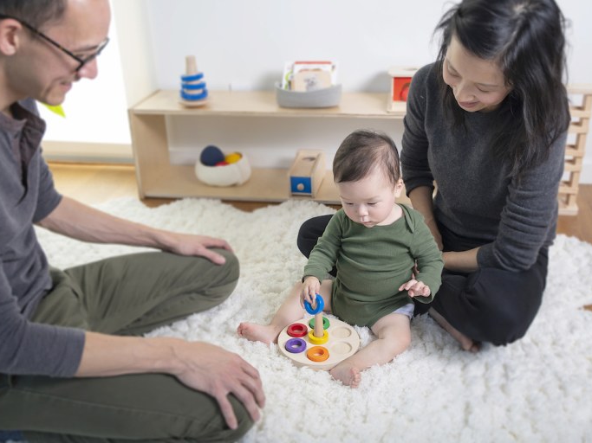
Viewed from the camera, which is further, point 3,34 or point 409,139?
point 409,139

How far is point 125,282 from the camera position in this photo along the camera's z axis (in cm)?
152

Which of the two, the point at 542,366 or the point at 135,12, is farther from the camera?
the point at 135,12

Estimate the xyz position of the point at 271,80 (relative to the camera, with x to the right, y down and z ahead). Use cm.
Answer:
(-10, -58, 258)

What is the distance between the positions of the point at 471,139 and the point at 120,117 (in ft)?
5.83

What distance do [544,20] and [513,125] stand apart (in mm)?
253

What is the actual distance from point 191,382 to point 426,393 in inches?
21.8

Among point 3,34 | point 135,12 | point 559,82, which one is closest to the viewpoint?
point 3,34

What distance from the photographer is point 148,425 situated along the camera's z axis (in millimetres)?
1142

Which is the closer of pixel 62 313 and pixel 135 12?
pixel 62 313

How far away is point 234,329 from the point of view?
163 centimetres

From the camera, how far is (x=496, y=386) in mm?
1428

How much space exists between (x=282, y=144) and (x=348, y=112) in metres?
0.51

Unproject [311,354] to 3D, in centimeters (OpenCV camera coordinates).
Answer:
(4, 32, 148)

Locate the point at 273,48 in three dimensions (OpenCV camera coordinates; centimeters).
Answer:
(-9, -70, 251)

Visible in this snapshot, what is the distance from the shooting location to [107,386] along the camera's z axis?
1141 millimetres

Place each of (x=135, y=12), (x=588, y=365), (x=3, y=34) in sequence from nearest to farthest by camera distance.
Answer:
(x=3, y=34), (x=588, y=365), (x=135, y=12)

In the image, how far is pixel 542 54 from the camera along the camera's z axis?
1.20 meters

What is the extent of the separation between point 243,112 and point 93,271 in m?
1.00

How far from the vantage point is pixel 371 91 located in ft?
8.31

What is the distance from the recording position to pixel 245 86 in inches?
103

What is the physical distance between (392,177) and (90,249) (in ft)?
3.84

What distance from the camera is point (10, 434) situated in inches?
51.2
